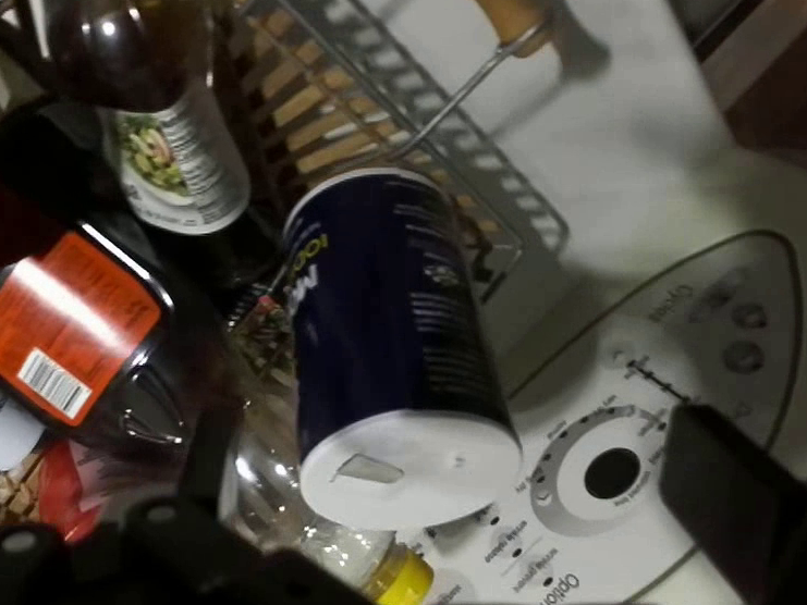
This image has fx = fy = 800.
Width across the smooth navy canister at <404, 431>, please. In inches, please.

Somewhere near 2.9 inches.

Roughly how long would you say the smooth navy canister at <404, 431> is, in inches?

Roughly 6.1 inches.

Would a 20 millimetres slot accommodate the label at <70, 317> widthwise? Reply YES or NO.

NO

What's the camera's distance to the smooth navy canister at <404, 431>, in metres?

Estimated at 0.286 metres.

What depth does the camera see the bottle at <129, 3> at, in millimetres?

289 millimetres or so.

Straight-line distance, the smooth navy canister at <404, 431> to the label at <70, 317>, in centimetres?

Straight line: 15.2 centimetres.

